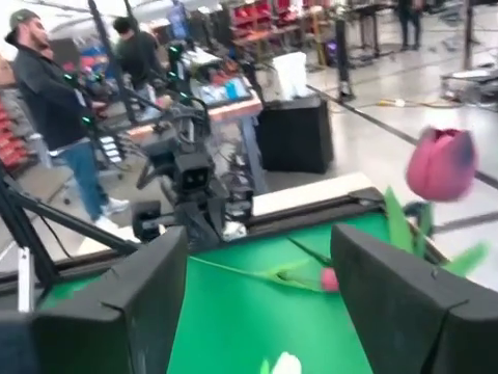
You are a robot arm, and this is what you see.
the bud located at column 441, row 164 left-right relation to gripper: right
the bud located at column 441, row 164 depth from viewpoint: 19.4 cm
